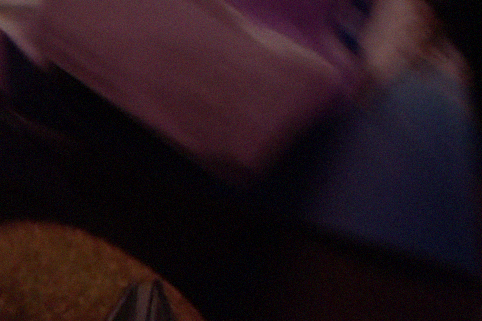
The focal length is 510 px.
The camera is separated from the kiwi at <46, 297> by 0.114 m.
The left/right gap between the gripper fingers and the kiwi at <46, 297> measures 0.024 m to the left.
